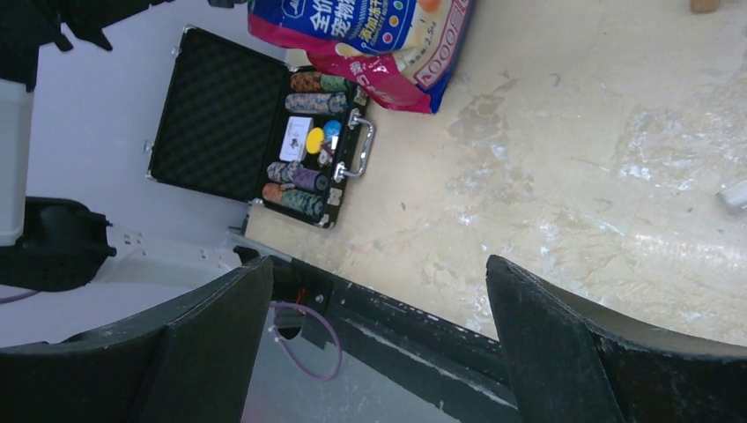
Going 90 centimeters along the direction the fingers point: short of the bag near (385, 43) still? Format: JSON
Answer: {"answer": false}
